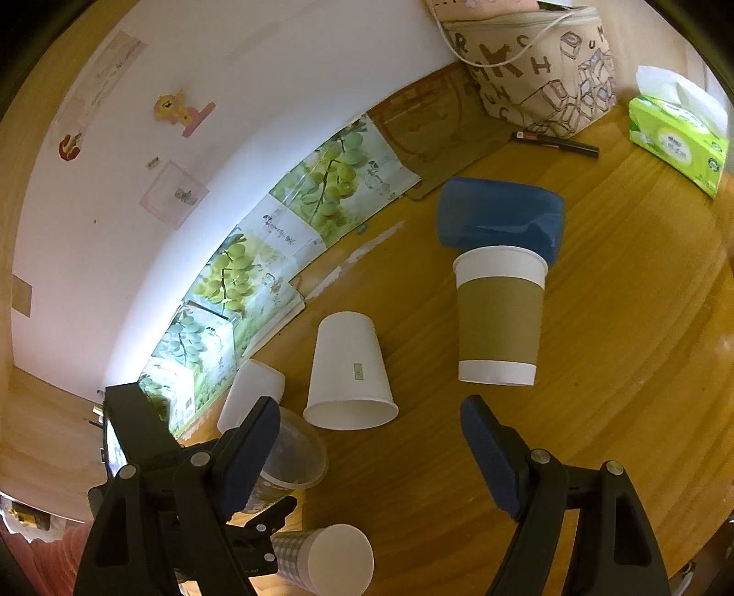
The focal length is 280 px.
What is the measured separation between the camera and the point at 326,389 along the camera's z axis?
0.191 metres

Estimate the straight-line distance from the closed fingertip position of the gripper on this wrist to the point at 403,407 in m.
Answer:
0.106

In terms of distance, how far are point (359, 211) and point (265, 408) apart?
31.4 cm

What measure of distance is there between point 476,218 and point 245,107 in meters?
0.265

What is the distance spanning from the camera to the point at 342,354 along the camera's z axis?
0.208 m

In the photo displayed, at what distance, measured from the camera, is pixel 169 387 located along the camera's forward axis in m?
0.475

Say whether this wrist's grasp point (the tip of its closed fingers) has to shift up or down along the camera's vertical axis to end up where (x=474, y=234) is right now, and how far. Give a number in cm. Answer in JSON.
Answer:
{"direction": "up", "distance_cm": 10.3}

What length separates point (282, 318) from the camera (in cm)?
35.6

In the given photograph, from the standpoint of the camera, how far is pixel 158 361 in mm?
414

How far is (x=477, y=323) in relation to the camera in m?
0.163

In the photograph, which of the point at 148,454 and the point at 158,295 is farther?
the point at 158,295

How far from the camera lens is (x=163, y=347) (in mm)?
399

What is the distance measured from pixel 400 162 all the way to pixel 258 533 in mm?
430

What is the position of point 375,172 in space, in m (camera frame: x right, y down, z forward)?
(0.005, -0.202, 0.339)

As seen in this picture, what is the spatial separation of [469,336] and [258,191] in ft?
0.960

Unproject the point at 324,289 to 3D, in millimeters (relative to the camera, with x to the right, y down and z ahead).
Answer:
(-57, -42, 335)

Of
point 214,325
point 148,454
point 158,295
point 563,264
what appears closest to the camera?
point 148,454

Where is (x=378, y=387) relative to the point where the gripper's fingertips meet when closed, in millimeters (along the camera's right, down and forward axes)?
(4, 8, 65)

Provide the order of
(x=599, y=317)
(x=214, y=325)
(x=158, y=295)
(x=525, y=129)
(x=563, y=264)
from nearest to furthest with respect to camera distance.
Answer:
(x=599, y=317), (x=563, y=264), (x=525, y=129), (x=158, y=295), (x=214, y=325)

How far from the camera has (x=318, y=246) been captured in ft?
1.225

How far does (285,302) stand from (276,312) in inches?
0.75

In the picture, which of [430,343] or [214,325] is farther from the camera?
[214,325]

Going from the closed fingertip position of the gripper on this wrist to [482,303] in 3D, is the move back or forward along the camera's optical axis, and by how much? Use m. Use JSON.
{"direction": "forward", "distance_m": 0.032}

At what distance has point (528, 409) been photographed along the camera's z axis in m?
0.173

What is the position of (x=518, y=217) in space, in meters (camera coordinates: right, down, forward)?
(0.104, -0.076, 0.172)

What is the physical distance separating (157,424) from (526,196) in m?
0.286

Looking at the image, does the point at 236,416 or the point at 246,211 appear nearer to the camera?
the point at 236,416
